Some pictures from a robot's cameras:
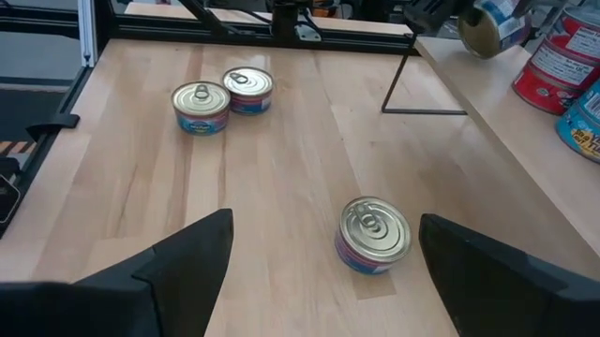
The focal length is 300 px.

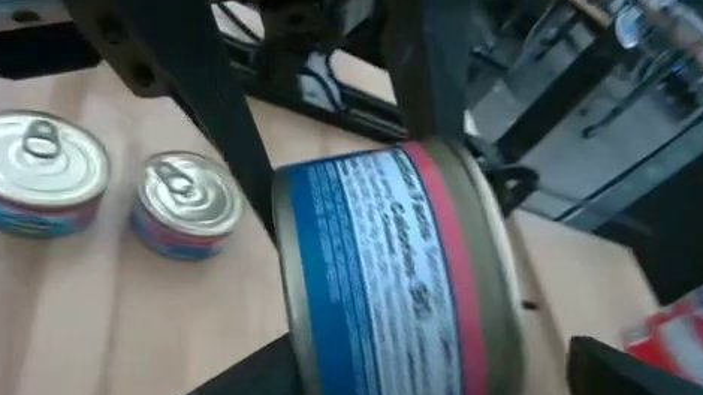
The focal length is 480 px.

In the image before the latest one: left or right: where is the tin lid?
Left.
